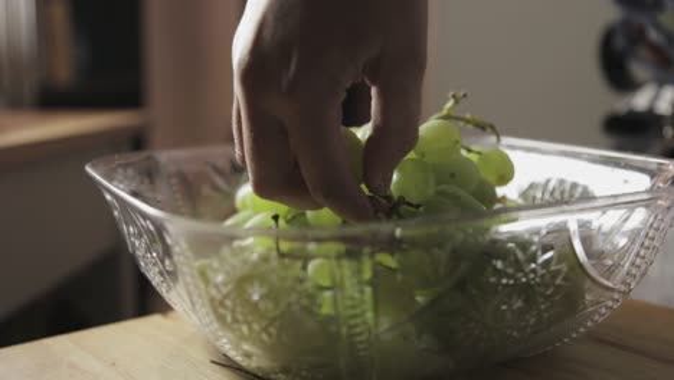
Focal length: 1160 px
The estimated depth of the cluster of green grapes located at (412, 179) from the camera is 47.1 cm.
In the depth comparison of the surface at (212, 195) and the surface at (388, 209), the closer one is the surface at (388, 209).
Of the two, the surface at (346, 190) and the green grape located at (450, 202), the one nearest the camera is the surface at (346, 190).
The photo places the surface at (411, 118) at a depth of 41.1 cm.
